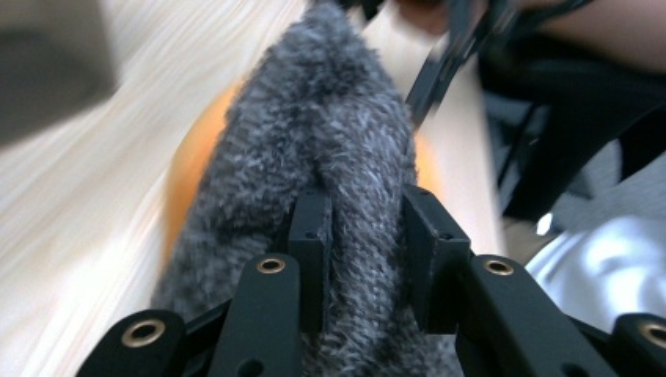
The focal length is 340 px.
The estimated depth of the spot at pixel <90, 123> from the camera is 23.2 cm.
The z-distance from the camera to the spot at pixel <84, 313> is 16.0 cm.
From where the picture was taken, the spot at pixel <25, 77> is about 23.1 cm away.
